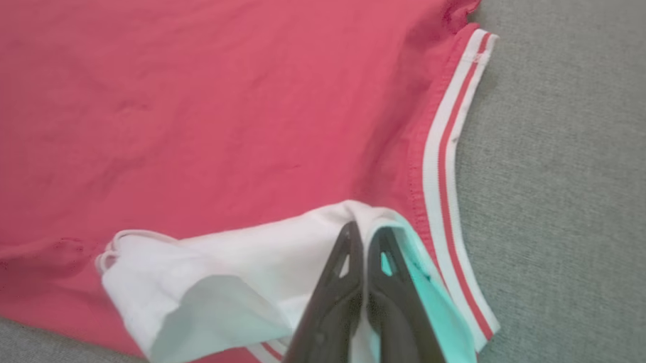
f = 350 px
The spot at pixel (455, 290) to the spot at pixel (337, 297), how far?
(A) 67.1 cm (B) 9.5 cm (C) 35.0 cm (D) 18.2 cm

B

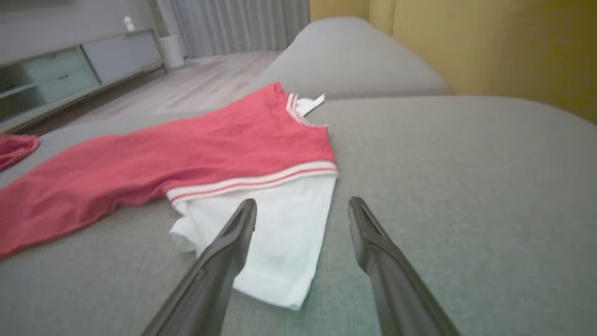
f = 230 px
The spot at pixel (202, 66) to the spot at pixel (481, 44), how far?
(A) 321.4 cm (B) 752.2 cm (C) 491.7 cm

A

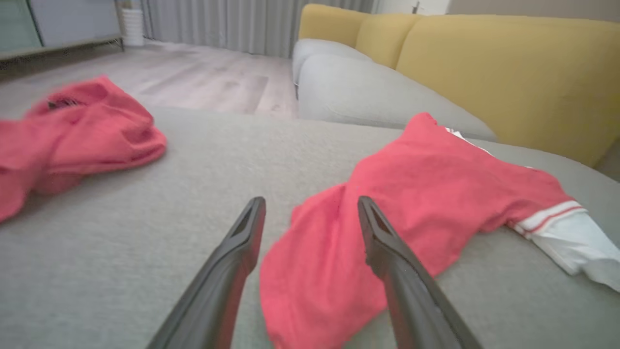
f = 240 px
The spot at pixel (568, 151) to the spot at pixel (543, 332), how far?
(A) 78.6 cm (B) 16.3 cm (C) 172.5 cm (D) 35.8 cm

A

